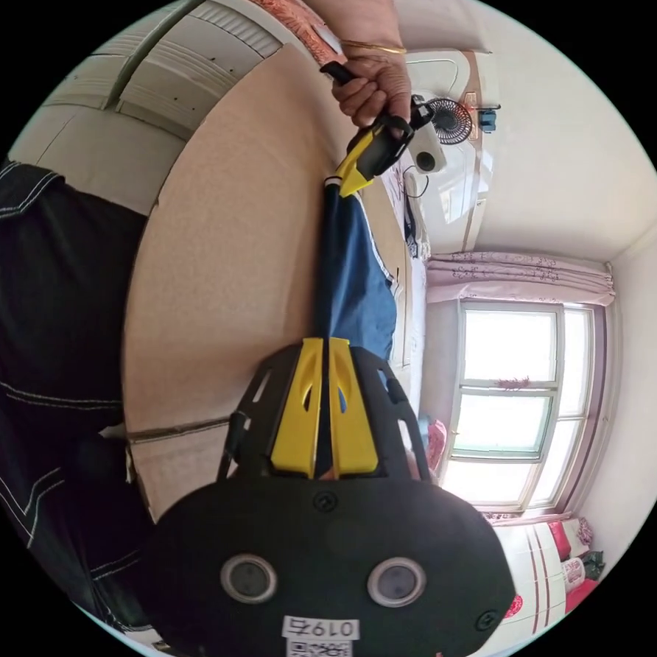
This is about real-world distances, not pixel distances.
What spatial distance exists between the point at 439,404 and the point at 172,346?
3762mm

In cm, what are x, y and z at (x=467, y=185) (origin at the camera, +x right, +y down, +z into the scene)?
(139.3, -145.8, 152.6)

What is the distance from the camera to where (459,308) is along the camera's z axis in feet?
10.14

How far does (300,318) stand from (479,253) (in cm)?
380.4

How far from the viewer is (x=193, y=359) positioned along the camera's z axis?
126 millimetres

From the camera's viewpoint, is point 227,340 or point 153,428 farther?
point 227,340

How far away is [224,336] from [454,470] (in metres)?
4.41

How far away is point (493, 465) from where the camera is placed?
2479 millimetres

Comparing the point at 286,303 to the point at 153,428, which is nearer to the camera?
the point at 153,428

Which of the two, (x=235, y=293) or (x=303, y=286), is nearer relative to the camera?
(x=235, y=293)

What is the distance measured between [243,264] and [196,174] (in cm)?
8.6

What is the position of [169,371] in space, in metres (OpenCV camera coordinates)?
(-0.105, 0.027, 0.110)

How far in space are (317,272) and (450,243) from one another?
3420 millimetres

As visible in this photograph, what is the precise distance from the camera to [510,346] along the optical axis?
9.162 ft

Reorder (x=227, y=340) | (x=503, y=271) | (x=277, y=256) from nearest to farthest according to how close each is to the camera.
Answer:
(x=227, y=340)
(x=277, y=256)
(x=503, y=271)

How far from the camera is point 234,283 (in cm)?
15.7

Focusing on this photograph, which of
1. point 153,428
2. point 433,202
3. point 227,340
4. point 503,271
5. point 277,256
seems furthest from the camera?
point 503,271

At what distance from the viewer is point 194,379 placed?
0.12 m

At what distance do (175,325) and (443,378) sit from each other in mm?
3714

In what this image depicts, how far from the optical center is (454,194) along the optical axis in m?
1.67

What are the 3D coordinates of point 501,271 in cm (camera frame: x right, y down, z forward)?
(278.5, -96.6, 258.9)

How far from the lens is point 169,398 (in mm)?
108

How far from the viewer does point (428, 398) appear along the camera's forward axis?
313.2 cm
